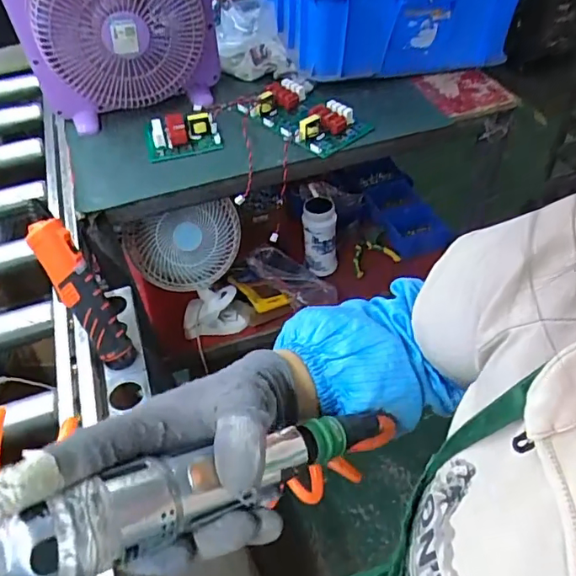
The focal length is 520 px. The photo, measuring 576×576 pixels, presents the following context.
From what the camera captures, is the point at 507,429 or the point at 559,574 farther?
the point at 507,429

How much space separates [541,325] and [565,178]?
1.58m

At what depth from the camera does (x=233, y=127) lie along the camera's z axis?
833mm

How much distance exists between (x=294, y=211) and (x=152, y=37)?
612 millimetres

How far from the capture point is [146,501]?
23.6 centimetres

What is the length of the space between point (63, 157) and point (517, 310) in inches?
31.92

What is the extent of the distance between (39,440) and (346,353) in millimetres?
431

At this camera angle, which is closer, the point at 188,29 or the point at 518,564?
the point at 518,564

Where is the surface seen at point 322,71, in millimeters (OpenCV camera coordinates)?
(66, -420, 1013)

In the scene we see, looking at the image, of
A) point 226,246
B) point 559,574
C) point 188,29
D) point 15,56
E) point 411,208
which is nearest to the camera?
point 559,574

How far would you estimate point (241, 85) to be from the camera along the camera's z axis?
0.97 metres

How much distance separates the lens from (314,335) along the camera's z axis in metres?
0.37

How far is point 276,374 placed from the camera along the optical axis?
0.33 meters

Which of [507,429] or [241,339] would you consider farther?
[241,339]

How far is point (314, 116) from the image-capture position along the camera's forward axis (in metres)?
0.83

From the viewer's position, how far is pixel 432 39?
92.9 centimetres

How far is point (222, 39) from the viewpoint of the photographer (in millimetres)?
948

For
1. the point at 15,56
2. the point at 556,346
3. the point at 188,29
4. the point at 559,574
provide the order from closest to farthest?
the point at 559,574
the point at 556,346
the point at 188,29
the point at 15,56

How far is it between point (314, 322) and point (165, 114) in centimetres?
59.0

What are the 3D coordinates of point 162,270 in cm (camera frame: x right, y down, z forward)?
(-23.0, -3.2, 95.6)

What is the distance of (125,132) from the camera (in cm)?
87.7

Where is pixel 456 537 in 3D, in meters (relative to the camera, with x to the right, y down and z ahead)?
(0.082, 0.122, 0.257)

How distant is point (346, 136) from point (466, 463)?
66.5cm
